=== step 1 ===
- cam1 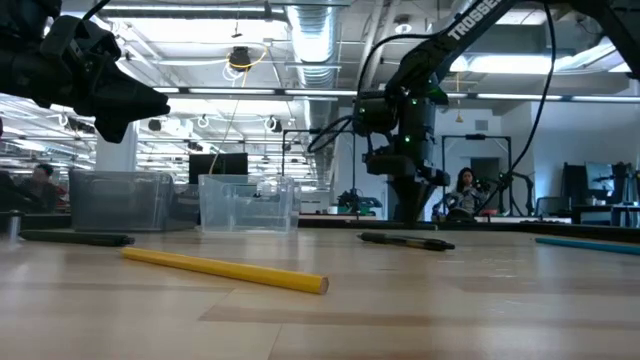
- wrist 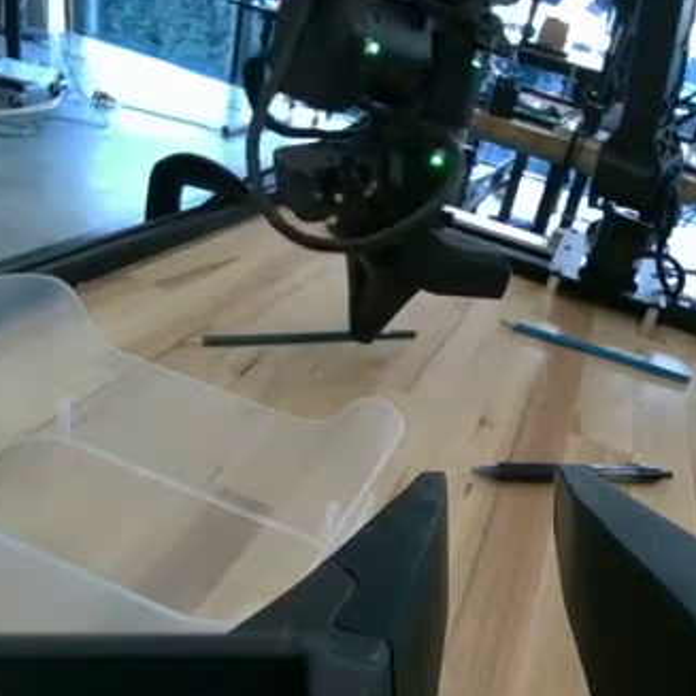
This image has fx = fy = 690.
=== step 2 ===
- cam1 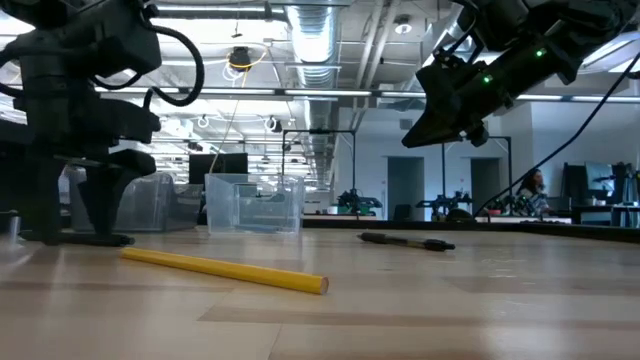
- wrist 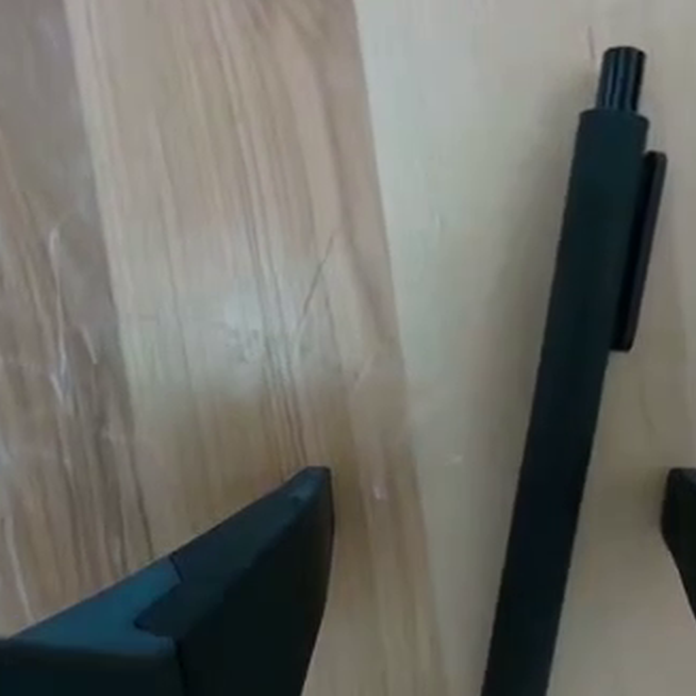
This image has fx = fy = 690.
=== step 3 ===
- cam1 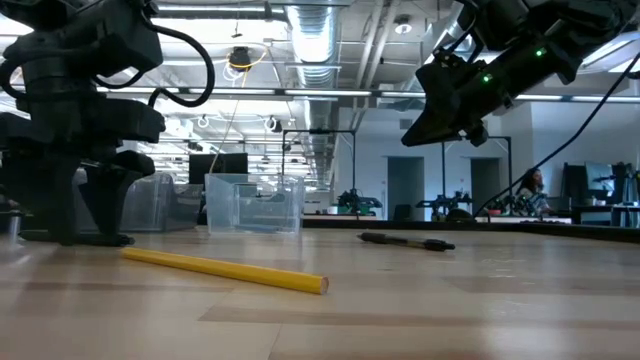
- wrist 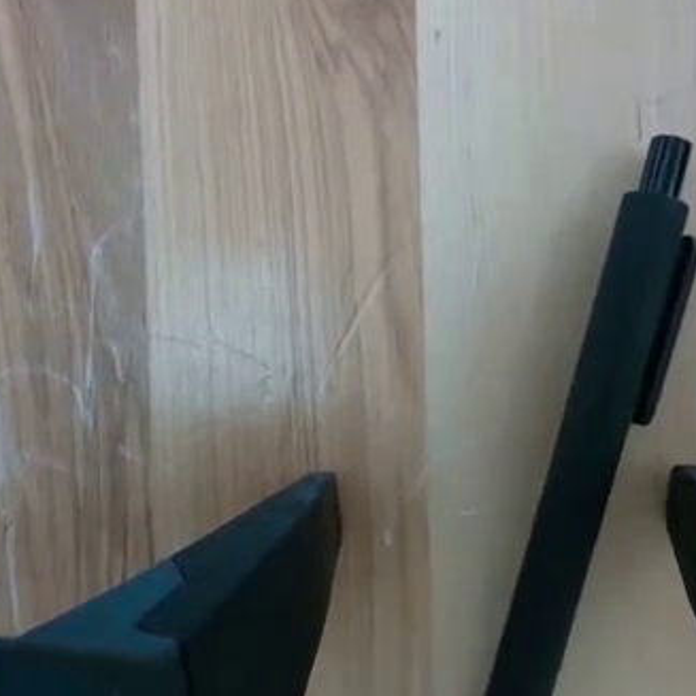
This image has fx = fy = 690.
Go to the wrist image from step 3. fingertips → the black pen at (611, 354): 1.1 in.
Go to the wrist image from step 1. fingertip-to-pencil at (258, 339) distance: 15.6 in.
